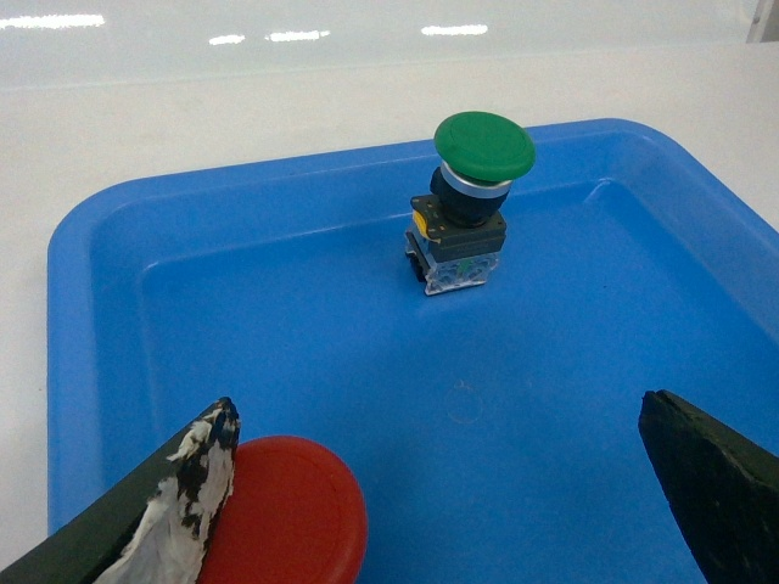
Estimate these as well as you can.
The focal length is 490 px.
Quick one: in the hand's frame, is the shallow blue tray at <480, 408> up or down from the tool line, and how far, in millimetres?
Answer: 67 down
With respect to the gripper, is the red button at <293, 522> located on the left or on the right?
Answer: left
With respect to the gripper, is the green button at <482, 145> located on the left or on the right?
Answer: right
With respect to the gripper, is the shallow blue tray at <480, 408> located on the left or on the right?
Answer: right
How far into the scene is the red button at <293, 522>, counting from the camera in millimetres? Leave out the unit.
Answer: 94
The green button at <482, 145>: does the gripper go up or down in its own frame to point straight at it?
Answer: up
